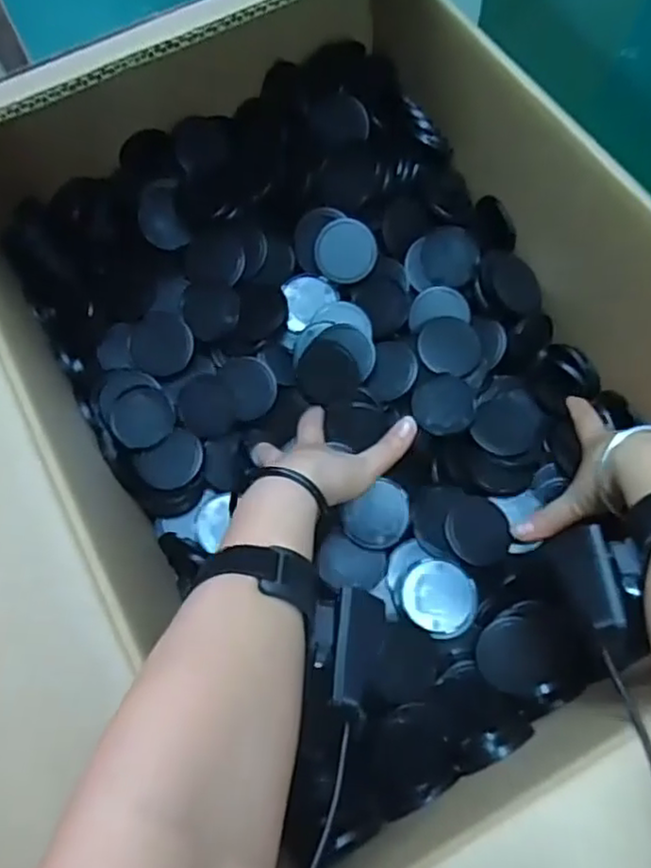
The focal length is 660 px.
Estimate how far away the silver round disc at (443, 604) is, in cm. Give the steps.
Endpoints: (439, 560), (439, 639)
Real size: about 5.5 cm
Size in the image = 639 - 560 = 79 px
Depth = focal length * real size / size in the image = 660 * 5.5 / 79 = 45.9 cm
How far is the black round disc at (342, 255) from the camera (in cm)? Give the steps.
Endpoints: (346, 217), (346, 284)
Real size: about 5.6 cm
Size in the image = 284 - 217 = 67 px
Depth = focal length * real size / size in the image = 660 * 5.6 / 67 = 55.2 cm
